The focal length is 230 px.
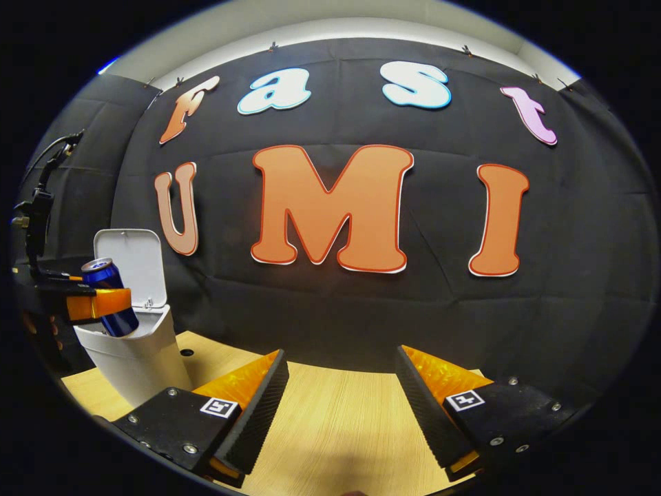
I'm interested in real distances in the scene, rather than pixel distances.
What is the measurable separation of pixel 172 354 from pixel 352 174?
1.922 ft

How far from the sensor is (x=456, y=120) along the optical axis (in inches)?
14.74

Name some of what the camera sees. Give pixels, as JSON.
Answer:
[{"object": "pop can", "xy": [122, 322]}, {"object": "bin", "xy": [131, 355]}, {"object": "wooden table", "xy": [332, 426]}]

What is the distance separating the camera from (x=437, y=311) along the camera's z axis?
453 millimetres

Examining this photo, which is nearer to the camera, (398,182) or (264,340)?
(398,182)

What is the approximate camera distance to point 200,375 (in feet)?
1.473

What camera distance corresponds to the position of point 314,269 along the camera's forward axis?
486 millimetres

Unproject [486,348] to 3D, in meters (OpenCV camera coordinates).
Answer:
(0.443, 0.321, 0.440)

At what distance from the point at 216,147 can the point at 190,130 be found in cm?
19.8

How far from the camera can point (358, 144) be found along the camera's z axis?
43.6 cm

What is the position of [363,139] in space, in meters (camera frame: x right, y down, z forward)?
(0.072, -0.276, 0.432)

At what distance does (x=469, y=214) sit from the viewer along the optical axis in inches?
15.77

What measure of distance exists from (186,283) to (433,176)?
0.783 m

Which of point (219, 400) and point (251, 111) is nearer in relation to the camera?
point (219, 400)

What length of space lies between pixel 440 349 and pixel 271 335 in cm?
47.5

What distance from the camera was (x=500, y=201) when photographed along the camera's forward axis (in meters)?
0.374

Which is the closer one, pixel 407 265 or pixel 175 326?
pixel 407 265

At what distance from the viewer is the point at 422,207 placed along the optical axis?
422 millimetres
